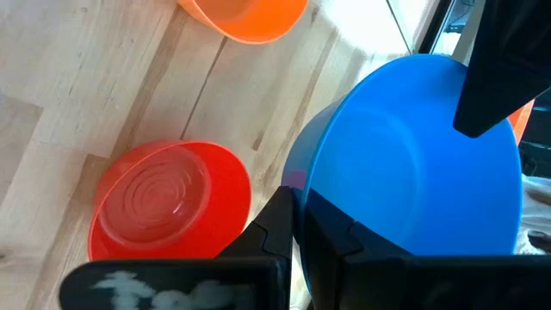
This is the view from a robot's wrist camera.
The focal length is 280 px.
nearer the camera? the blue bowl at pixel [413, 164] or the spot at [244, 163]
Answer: The blue bowl at pixel [413, 164] is closer to the camera.
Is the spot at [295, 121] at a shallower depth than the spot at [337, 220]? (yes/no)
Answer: no
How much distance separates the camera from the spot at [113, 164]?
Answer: Somewhere near 19.3 cm.
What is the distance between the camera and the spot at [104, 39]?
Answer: The camera is 17.0 cm from the spot at [104, 39].
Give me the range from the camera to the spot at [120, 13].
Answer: Close to 17.2 cm.
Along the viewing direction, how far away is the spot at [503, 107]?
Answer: 11.3 cm from the camera.
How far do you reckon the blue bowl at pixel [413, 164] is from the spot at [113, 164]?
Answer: approx 19.3 cm
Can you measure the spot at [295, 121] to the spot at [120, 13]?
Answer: Estimated: 19.9 cm.
